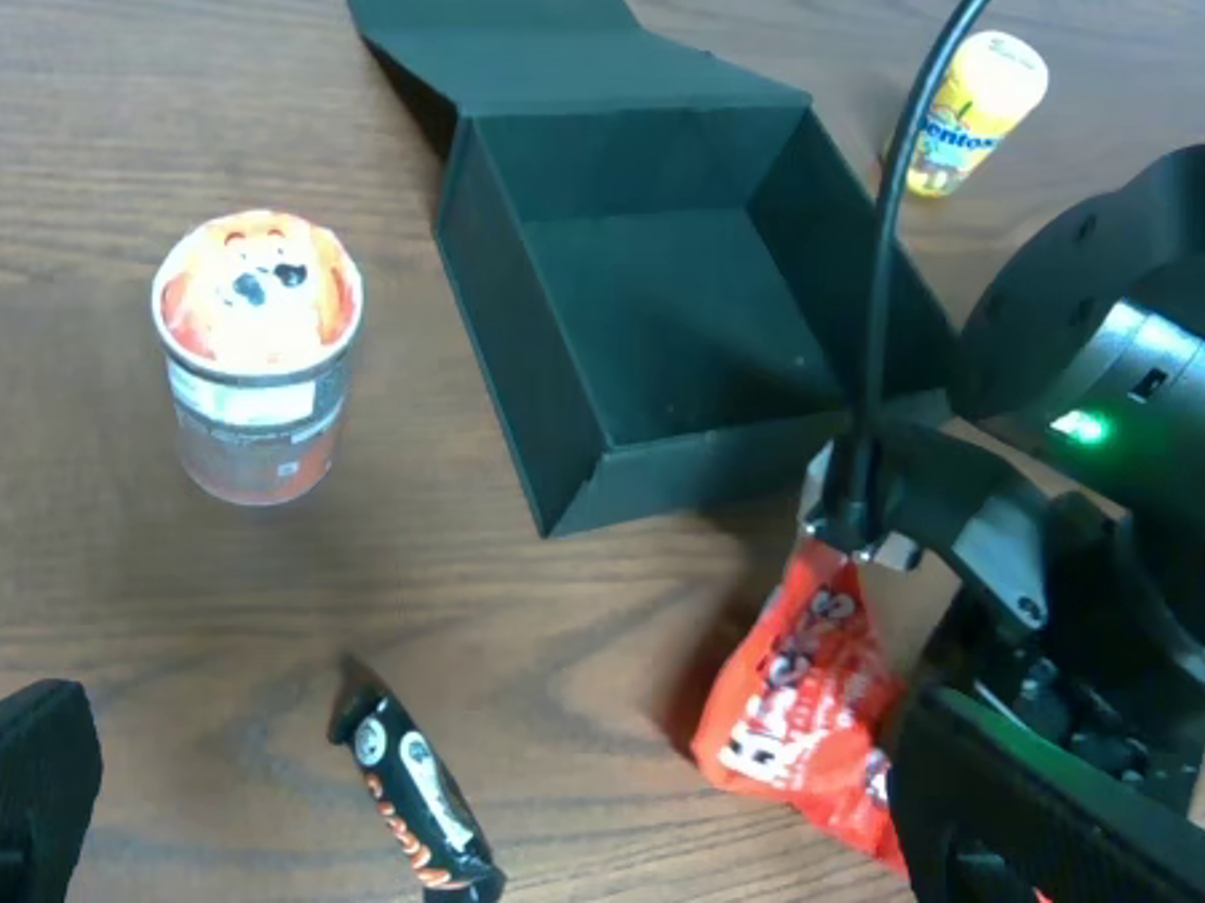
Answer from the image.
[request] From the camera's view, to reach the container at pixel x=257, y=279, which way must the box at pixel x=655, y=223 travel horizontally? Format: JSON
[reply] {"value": "left"}
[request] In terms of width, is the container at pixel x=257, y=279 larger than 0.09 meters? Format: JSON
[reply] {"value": false}
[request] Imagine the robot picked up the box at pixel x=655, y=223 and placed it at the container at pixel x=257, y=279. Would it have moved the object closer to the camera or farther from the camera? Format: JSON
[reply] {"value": "closer"}
